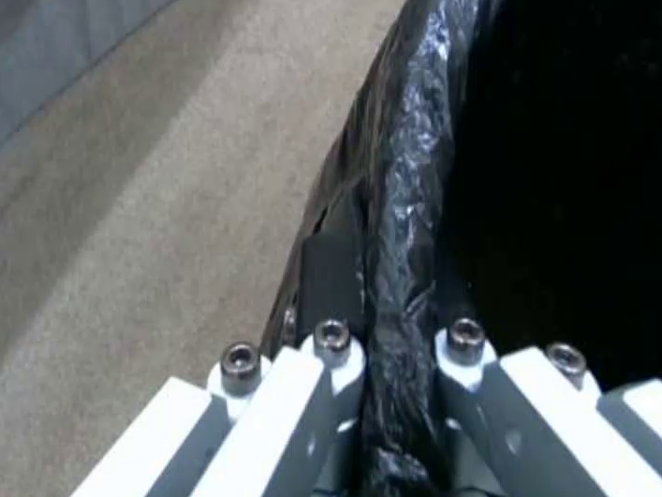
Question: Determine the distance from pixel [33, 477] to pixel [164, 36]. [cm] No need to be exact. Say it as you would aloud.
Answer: Thirty-eight centimetres

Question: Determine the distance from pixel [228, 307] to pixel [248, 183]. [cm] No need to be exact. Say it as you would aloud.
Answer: Eleven centimetres

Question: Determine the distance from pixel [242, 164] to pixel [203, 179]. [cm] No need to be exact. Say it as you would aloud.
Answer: Four centimetres

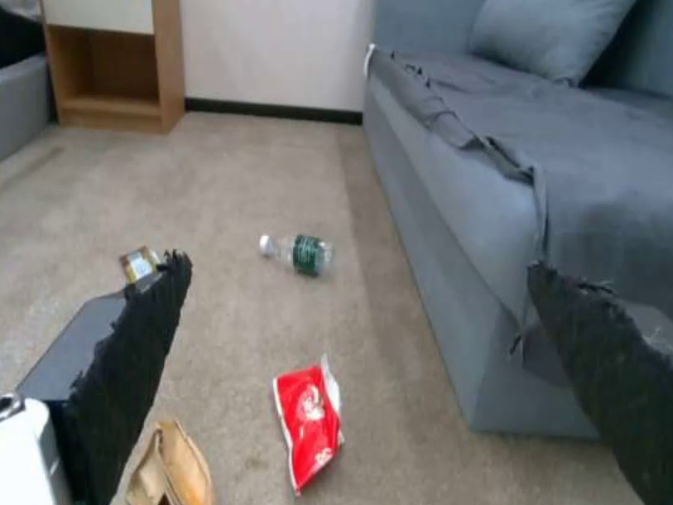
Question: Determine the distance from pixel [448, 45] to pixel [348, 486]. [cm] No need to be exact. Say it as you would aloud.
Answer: One hundred forty-eight centimetres

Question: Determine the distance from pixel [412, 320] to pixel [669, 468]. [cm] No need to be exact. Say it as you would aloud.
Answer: Seventy-six centimetres

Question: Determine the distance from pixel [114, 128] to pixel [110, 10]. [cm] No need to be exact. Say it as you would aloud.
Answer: Thirty-two centimetres

